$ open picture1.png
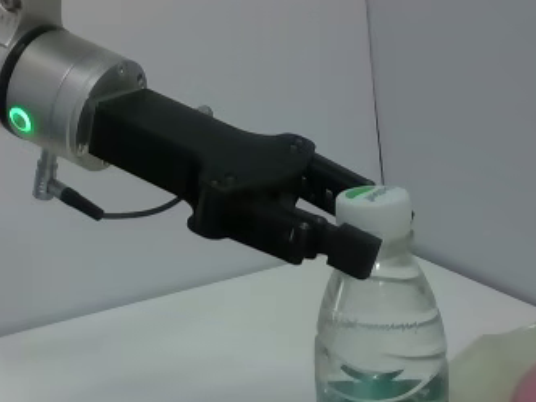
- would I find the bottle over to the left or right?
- right
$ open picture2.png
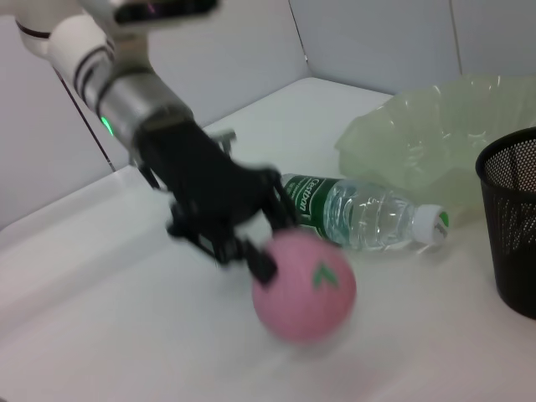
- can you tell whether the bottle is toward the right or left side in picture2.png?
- right
